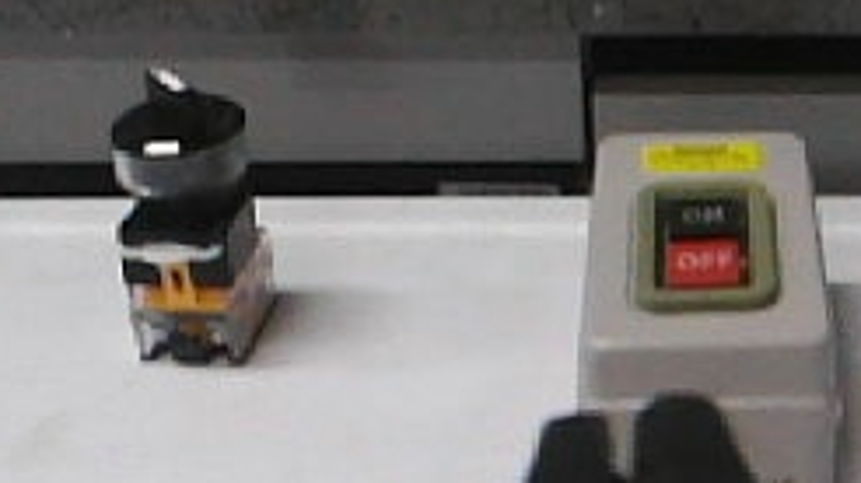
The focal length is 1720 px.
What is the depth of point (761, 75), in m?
0.53
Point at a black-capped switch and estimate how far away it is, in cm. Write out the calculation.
Pixel: (180, 267)
Edge pixels: (180, 76), (203, 358)
Size in pixels = √((203 − 180)² + (358 − 76)²) = 283 px
Real size ≈ 7.6 cm
Distance = focal length × real size / size in pixels = 1720 × 7.6 / 283 = 46.2 cm
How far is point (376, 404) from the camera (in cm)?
44.5
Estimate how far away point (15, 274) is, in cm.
50.7
